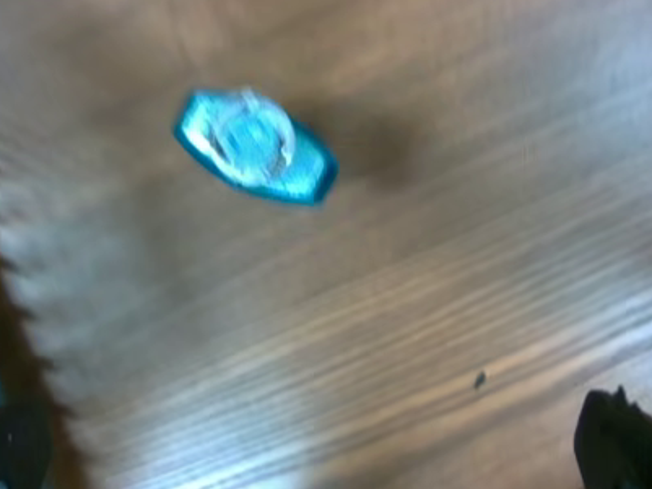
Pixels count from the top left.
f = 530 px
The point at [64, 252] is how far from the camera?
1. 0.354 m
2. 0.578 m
1

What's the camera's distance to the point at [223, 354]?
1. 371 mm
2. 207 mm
1

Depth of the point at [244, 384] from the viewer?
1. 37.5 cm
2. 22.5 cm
1

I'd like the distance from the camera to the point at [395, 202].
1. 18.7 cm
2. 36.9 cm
2

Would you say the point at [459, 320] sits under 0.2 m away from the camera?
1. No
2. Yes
1

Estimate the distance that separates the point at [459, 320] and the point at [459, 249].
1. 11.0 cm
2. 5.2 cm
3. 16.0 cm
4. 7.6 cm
2

